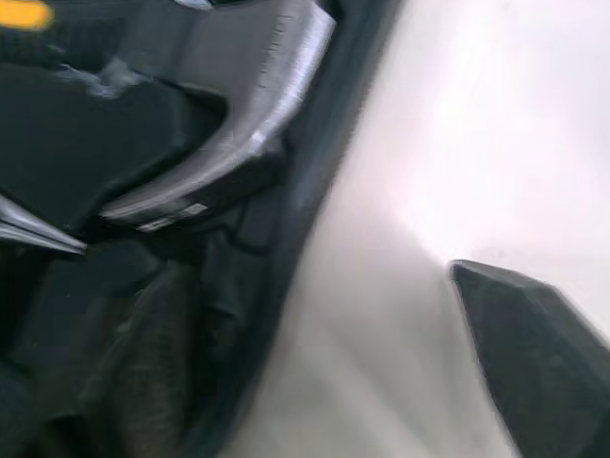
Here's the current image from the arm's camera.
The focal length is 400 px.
the spot at pixel (371, 250) range from camera: 114 millimetres
camera depth of the spot at pixel (41, 244): 98 millimetres
depth reading for the spot at pixel (223, 418): 90 millimetres
range to the spot at pixel (271, 229): 102 millimetres
camera range to the spot at pixel (325, 132): 102 millimetres
the spot at pixel (183, 292) distance to camera: 86 millimetres
